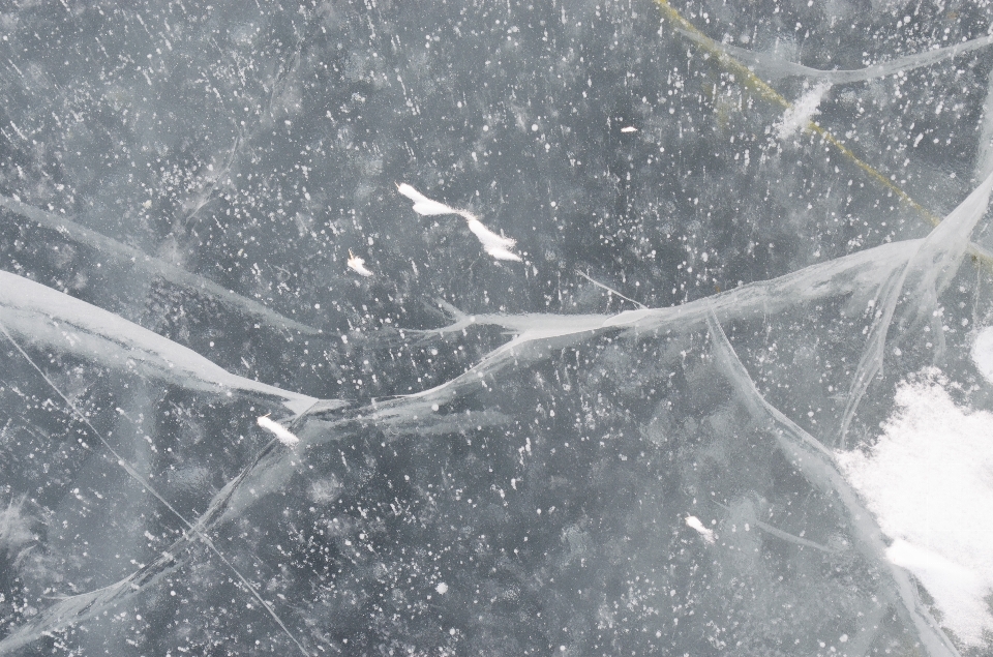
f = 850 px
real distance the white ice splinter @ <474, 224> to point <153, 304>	14.0 inches.
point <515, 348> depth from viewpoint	35.7 inches.
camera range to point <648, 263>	35.3 inches.
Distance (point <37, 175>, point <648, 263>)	25.9 inches.
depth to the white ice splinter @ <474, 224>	35.5 inches.
